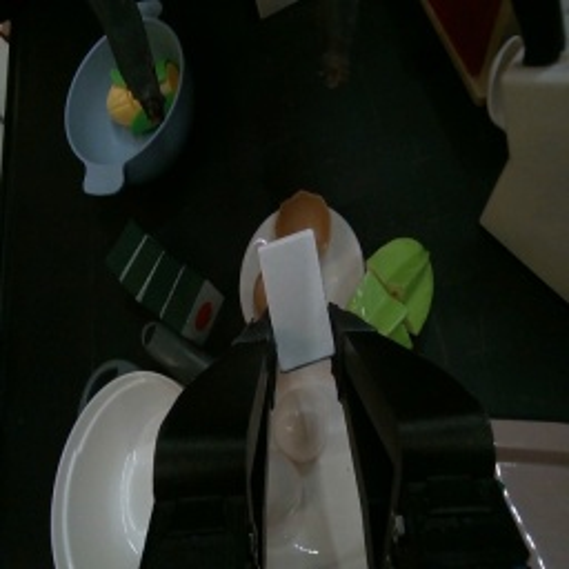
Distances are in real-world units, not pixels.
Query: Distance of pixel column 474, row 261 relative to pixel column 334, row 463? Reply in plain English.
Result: The estimated distance from pixel column 474, row 261 to pixel column 334, row 463 is 15.4 cm.
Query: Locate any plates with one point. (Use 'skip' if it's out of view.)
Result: column 116, row 476
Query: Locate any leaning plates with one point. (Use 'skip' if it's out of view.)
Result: skip
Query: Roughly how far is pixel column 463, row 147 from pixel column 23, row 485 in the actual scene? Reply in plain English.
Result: distance from pixel column 463, row 147 to pixel column 23, row 485 is roughly 42.2 cm
